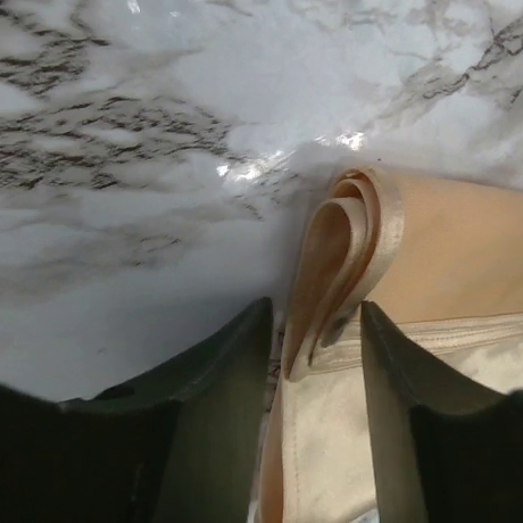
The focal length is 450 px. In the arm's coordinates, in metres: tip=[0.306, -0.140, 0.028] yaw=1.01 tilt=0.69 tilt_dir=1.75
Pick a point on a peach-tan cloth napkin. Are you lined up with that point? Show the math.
Peach-tan cloth napkin: at (497, 277)
Where the gripper would land if it went straight down: (309, 311)
Offset right in the image ~ 0.095 m
Offset up in the image ~ -0.014 m (as if seen from straight overhead; perspective puts the point's pixel above the landing spot)
Image right, in the arm's axes = (cos(yaw), sin(yaw)) = (cos(1.01), sin(1.01)) = (0.532, 0.847)
Image up, in the arm's axes = (-sin(yaw), cos(yaw)) = (-0.847, 0.532)
Move = offset right * image right + offset up * image up = 0.095 * (0.532, 0.847) + (-0.014) * (-0.847, 0.532) = (0.062, 0.073) m
Goal = tip + move = (0.306, -0.140) + (0.062, 0.073) = (0.368, -0.067) m
Length of the move = sqrt(0.062**2 + 0.073**2) = 0.096 m
Lined up (within 0.02 m)? 0.096 >= 0.02, so no
